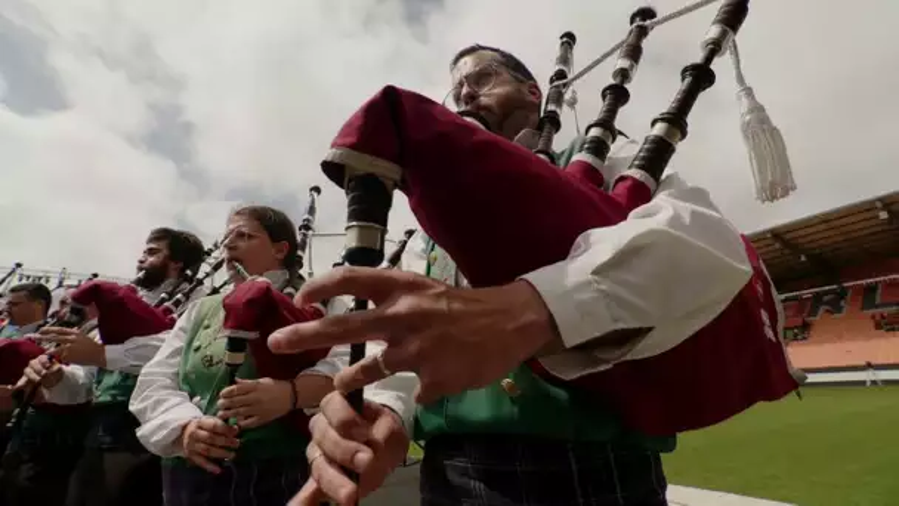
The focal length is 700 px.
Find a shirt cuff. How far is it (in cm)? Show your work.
Position in the image: (572, 302)
Endpoints: (544, 267), (599, 335)
Apparent span = sqrt((599 - 544)**2 + (335 - 267)**2) = 87 px
Real span ~ 8.6 cm
Distance from the camera = focal length * real span / apparent span = 700 * 8.6 / 87 = 69.2 cm
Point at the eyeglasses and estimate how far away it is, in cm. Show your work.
Position in the image: (479, 82)
Endpoints: (444, 96), (510, 70)
Apparent span = sqrt((510 - 444)**2 + (96 - 70)**2) = 71 px
Real span ~ 13.9 cm
Distance from the camera = focal length * real span / apparent span = 700 * 13.9 / 71 = 137.0 cm
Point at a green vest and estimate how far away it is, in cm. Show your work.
Position in the image: (524, 395)
Endpoints: (426, 274), (672, 449)
Apparent span = sqrt((672 - 426)**2 + (449 - 274)**2) = 302 px
Real span ~ 42.4 cm
Distance from the camera = focal length * real span / apparent span = 700 * 42.4 / 302 = 98.3 cm
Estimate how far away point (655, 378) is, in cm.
85.1
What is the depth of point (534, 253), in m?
0.794
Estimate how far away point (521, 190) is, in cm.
79.2
